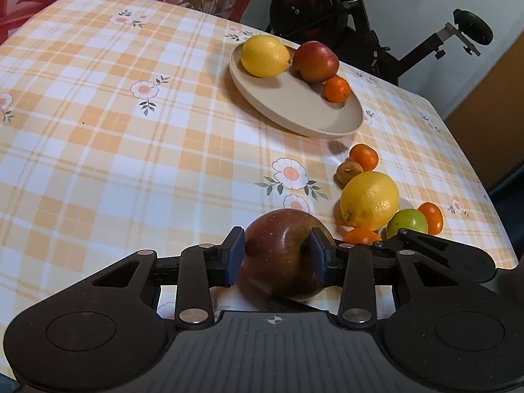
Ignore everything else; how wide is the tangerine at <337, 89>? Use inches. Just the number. 1.5
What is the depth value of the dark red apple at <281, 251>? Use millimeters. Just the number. 144
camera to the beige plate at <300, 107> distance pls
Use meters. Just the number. 0.353
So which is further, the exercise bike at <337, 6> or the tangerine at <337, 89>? exercise bike
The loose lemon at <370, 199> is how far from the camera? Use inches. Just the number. 9.3
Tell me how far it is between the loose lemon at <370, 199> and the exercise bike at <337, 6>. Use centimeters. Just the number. 124.9
